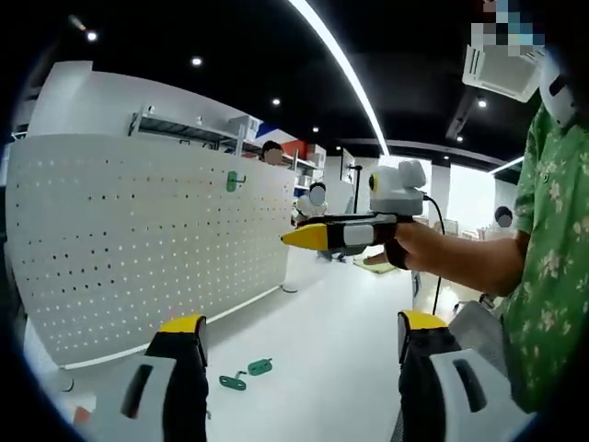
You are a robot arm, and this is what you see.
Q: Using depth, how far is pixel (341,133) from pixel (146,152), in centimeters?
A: Approx. 549 centimeters
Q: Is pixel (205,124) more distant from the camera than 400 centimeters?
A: No
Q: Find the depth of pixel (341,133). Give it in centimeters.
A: Approx. 492 centimeters
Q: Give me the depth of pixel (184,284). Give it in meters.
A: Approx. 0.31 meters
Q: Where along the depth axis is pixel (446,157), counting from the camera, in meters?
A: Approx. 4.24 meters
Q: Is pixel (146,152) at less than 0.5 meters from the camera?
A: Yes
